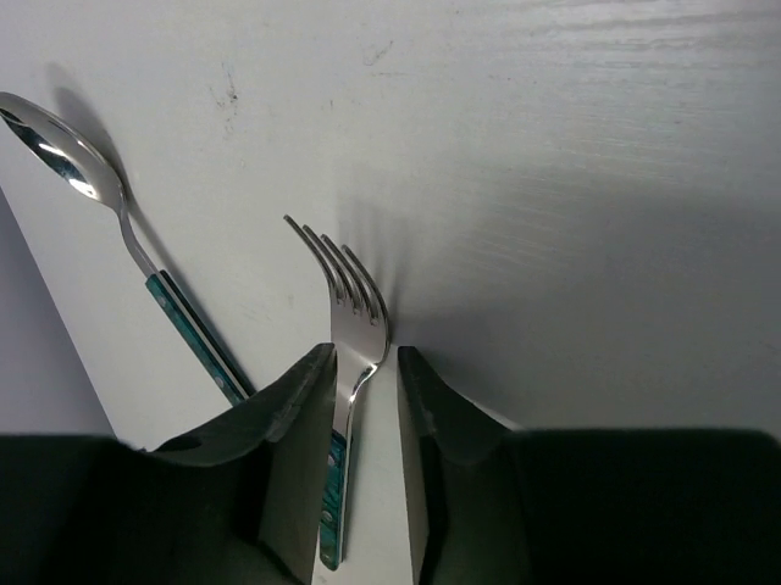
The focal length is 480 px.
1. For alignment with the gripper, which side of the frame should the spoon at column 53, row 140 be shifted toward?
Right.
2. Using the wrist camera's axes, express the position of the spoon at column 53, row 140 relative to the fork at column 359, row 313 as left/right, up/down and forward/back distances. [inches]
Left by 5.3 inches, up by 2.9 inches, forward by 1.8 inches.
